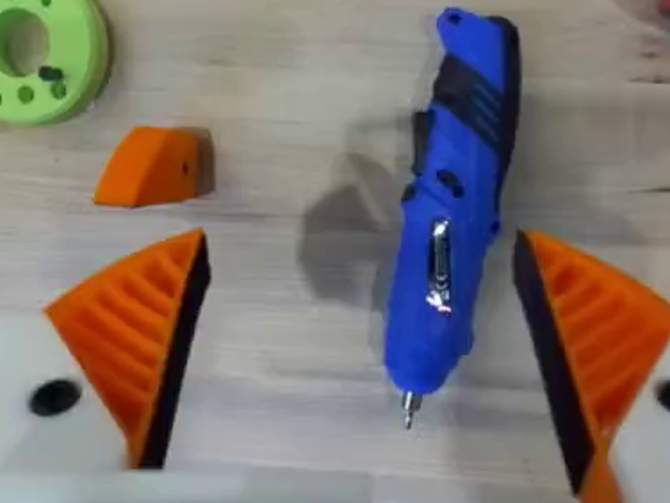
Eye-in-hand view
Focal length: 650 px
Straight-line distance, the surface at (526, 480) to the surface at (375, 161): 21 centimetres.
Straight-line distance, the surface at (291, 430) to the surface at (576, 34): 28 centimetres.
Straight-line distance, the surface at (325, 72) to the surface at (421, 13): 6 centimetres.
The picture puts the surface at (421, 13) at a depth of 36 centimetres.
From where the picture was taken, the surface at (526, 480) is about 39 centimetres away.
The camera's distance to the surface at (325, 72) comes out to 37 centimetres.
